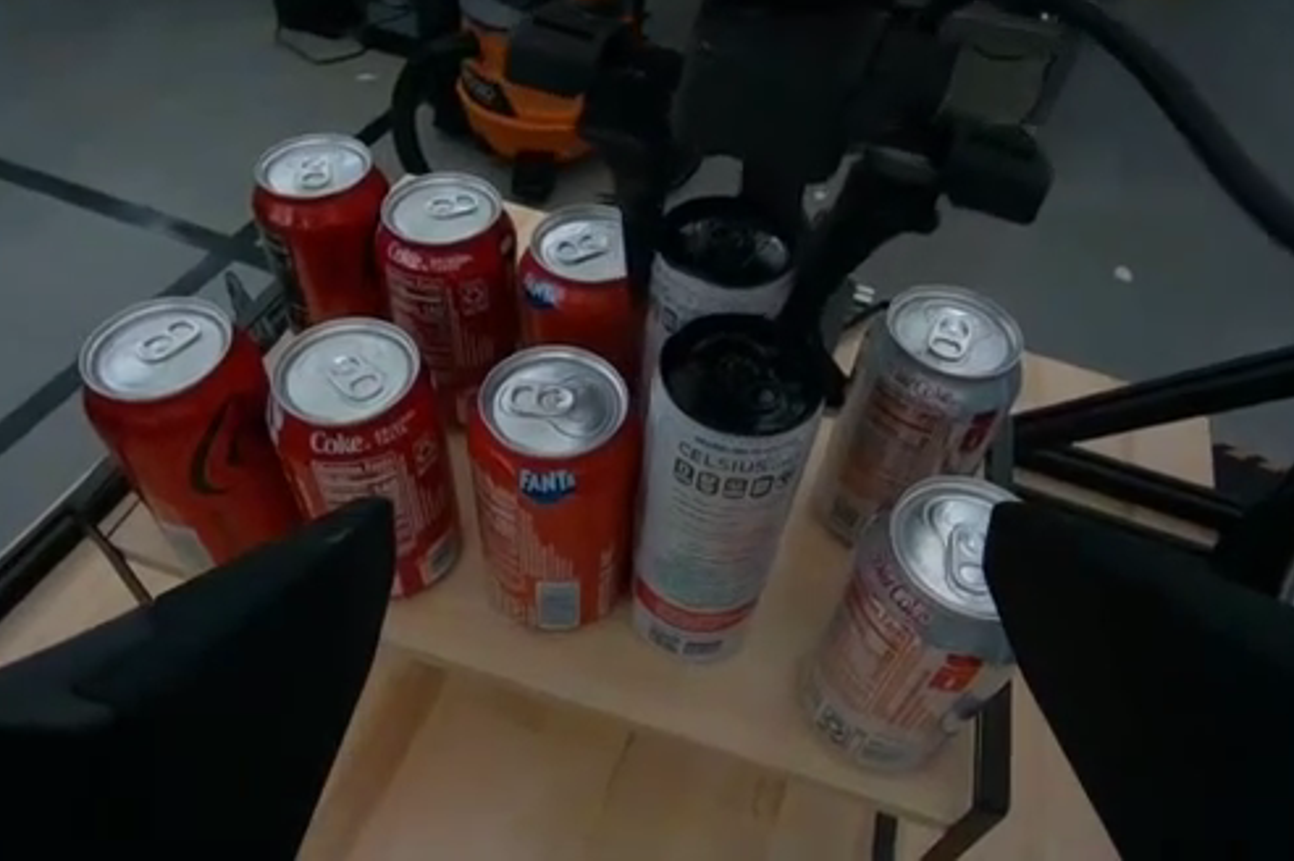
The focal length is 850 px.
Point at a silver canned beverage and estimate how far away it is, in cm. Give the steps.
Pixel: (736, 384)
Endpoints: (643, 462), (788, 509)
Size in pixels = √((788 − 643)² + (509 − 462)²) = 152 px
Physical size ≈ 5.2 cm
Distance = focal length × physical size / size in pixels = 850 × 5.2 / 152 = 29.1 cm
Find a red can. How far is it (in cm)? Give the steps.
Pixel: (358, 426)
Endpoints: (293, 480), (445, 436)
Size in pixels = √((445 − 293)² + (480 − 436)²) = 158 px
Physical size ≈ 5.8 cm
Distance = focal length × physical size / size in pixels = 850 × 5.8 / 158 = 31.2 cm
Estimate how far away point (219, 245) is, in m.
2.06
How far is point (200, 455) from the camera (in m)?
0.33
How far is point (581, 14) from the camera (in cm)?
28.4
